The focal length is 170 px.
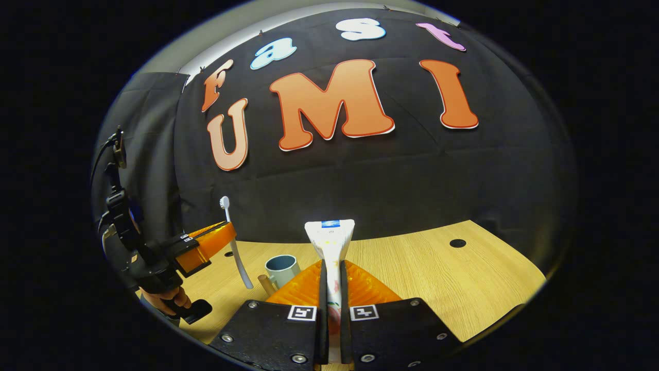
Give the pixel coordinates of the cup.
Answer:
[282, 269]

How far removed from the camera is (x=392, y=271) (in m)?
0.33

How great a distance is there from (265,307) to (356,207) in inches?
18.05

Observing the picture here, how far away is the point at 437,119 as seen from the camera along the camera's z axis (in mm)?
359

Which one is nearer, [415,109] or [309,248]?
[415,109]

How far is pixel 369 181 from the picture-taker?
469 millimetres

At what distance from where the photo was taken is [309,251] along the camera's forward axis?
518mm

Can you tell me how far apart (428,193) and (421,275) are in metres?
0.27

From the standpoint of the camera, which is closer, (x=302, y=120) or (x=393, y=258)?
(x=393, y=258)

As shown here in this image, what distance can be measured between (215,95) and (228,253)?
841 mm

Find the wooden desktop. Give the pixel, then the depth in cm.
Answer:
(437, 273), 26.6 cm

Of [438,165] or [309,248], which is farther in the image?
[309,248]

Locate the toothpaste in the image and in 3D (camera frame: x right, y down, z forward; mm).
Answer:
(329, 242), at (-1, 53, 143)

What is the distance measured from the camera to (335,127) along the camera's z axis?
0.44 m

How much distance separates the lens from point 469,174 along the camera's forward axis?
38.0 cm

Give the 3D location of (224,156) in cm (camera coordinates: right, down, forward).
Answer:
(-44.9, -16.3, 58.2)

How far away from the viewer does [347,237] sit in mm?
147

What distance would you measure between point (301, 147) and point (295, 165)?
67mm

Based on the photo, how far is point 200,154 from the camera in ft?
2.06

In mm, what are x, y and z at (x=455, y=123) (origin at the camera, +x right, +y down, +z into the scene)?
(367, -223, 344)
